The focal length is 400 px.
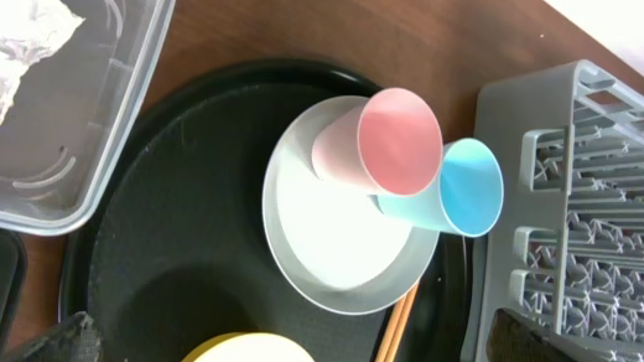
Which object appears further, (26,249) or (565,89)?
(565,89)

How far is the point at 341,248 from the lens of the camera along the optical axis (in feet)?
1.175

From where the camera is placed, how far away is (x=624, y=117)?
1.564 feet

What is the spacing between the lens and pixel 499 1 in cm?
51.0

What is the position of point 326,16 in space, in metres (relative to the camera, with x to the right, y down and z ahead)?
(0.003, -0.152, 0.376)

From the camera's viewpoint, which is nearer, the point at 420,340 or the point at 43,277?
the point at 43,277

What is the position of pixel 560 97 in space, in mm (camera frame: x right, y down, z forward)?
(226, -79, 395)

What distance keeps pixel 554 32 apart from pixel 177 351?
0.599 metres

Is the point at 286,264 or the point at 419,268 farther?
the point at 419,268

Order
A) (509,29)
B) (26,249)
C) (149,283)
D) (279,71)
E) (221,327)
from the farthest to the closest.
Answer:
1. (509,29)
2. (279,71)
3. (221,327)
4. (149,283)
5. (26,249)

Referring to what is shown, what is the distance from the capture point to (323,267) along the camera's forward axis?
13.63 inches

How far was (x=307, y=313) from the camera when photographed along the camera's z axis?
0.339 meters

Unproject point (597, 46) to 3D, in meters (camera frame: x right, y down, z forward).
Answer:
(0.406, -0.198, 0.619)

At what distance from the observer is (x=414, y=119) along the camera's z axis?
304 millimetres

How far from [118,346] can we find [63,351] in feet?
0.715

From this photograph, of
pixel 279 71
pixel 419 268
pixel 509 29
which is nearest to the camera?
pixel 279 71

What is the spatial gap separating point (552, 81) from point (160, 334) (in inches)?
16.47

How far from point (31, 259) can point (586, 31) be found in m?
0.723

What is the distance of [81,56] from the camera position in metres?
0.262

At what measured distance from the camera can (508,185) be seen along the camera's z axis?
415 millimetres

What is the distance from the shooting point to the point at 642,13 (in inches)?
21.84

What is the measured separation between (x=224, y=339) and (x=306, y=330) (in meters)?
0.090

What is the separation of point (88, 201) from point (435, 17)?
1.331ft
